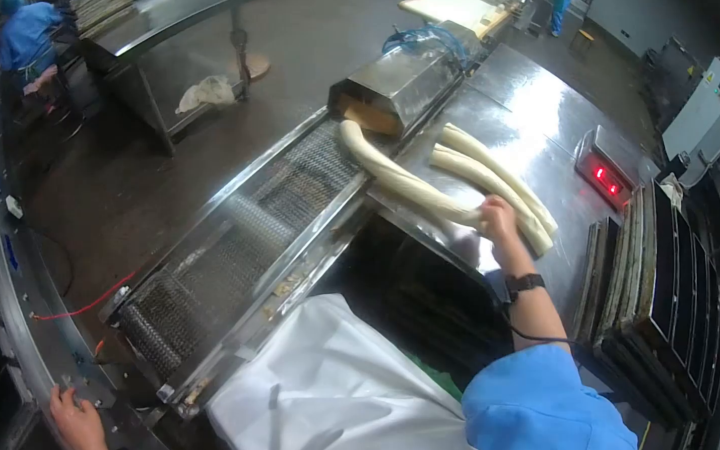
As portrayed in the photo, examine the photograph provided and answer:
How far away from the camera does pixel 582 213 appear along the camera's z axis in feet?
2.384

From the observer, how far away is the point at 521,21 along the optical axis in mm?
2011

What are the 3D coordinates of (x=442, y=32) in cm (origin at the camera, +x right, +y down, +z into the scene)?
(30.1, -65.6, 89.4)

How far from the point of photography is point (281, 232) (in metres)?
0.574

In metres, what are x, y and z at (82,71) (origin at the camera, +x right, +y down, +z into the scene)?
(-2.045, -1.161, 1.394)

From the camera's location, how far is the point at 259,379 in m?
0.595

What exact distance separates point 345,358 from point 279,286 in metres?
0.240

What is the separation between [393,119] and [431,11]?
0.971 m

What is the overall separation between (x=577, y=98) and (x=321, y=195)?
134.6cm

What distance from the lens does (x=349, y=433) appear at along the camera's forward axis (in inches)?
13.79

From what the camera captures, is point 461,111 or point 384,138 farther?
point 461,111

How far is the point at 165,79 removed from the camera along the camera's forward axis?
1.572 meters

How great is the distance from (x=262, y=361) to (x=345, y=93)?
65.9cm

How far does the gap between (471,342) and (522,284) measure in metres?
0.325

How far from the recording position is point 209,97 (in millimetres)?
1550

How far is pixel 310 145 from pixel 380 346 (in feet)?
1.550

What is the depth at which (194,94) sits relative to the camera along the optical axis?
60.70 inches

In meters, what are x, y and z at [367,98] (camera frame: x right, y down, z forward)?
(0.022, -0.296, 0.689)

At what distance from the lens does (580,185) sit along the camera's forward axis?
788mm
